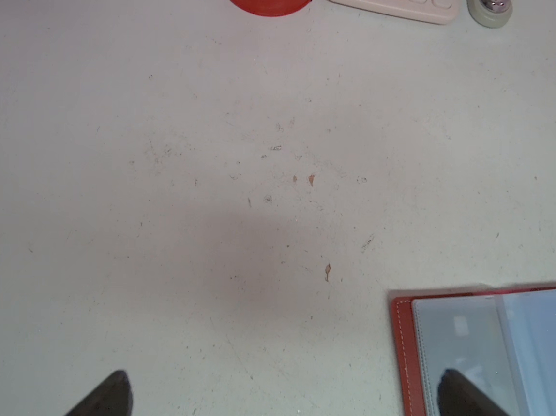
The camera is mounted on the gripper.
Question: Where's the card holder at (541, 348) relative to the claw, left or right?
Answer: right

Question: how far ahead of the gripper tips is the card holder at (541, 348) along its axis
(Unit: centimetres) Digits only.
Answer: 8.4

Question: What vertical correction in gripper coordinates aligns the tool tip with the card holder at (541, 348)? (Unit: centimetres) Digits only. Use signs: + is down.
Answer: 8.0

